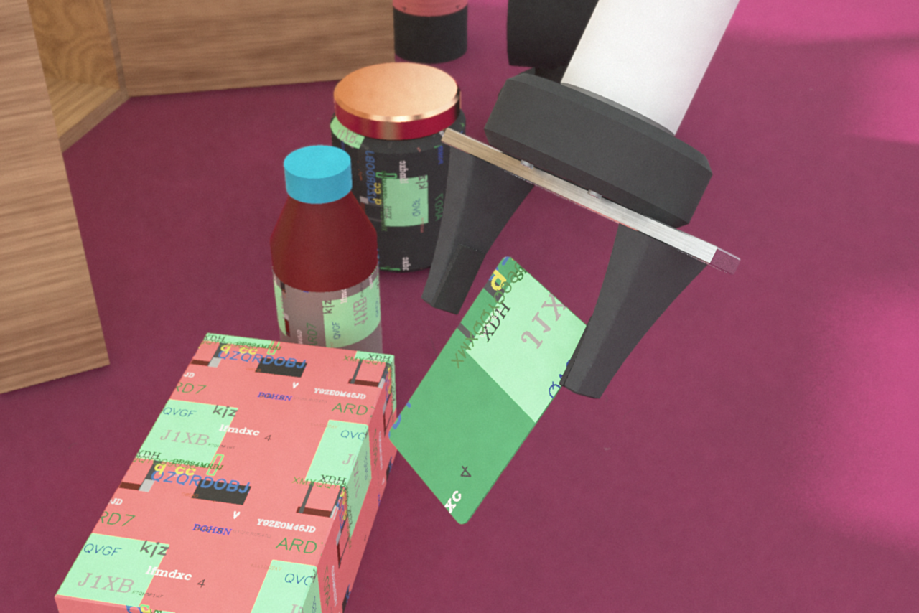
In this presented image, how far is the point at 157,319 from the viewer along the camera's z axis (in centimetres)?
66.3

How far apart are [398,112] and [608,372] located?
0.934 ft

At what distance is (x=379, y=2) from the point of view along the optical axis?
2.855ft

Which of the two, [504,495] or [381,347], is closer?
[504,495]

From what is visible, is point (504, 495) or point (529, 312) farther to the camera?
point (504, 495)

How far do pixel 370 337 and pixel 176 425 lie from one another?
4.41 inches

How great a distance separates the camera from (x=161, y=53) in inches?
33.92

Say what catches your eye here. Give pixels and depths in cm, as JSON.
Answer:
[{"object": "jar", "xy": [398, 154], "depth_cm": 64.5}, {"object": "card", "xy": [487, 388], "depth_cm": 43.0}]

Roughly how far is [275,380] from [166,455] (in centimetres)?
6.2

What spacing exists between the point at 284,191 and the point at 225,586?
385 mm

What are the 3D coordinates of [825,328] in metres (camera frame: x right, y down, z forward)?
(0.204, 0.012, 0.658)

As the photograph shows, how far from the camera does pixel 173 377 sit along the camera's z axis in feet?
2.04

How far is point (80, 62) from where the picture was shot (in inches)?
34.02

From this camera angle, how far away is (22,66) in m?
0.52

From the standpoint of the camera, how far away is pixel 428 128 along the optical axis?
0.65m

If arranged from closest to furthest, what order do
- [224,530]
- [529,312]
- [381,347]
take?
[529,312] < [224,530] < [381,347]

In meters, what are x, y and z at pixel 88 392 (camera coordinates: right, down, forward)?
(-0.193, 0.045, 0.613)

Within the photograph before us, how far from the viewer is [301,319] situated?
0.56 meters
